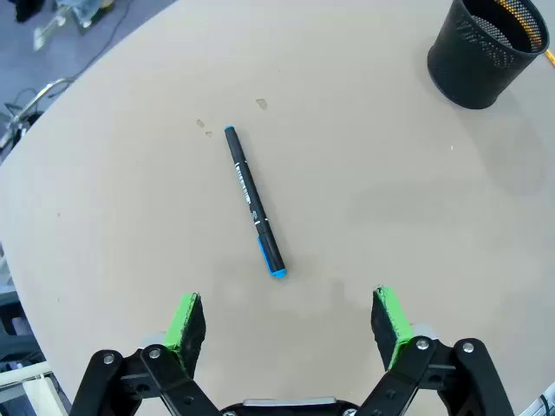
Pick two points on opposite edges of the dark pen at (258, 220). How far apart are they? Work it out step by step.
Physical span ≈ 13.1 cm
Edge pixels: (225, 127), (279, 276)
Span in pixels = sqrt((279 - 225)^2 + (276 - 127)^2) = 158 px
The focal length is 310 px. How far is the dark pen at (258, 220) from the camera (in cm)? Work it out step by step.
Depth = focal length * physical span / span in pixels = 310 * 13.1 / 158 = 25.7 cm
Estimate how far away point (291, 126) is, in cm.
25.8
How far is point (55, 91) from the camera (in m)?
1.339
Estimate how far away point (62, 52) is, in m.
1.398
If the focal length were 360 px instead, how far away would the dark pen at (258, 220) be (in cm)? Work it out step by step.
Depth = focal length * physical span / span in pixels = 360 * 13.1 / 158 = 29.8 cm
